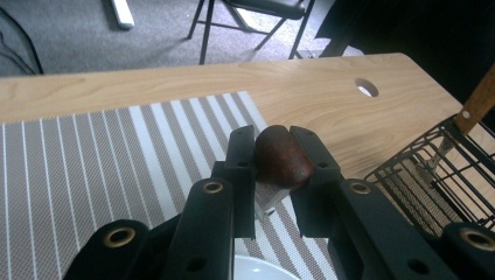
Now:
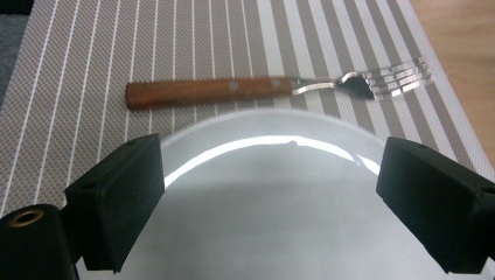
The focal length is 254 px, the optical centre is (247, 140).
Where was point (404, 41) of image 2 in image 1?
hidden
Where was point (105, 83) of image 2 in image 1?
out of view
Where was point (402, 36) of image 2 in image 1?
hidden
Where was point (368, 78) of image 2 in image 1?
hidden
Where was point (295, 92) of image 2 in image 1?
hidden
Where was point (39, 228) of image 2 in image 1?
on the gripper
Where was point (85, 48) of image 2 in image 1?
out of view
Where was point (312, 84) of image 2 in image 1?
hidden
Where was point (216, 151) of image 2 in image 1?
out of view
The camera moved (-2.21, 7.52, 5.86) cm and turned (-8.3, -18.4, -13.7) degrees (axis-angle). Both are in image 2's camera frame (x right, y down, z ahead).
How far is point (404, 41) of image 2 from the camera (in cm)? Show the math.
Match in image 1: hidden, so can't triangulate
Depth ~ 21.3 cm
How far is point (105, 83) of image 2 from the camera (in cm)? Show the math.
Match in image 1: out of view, so can't triangulate
Depth ~ 15.2 cm
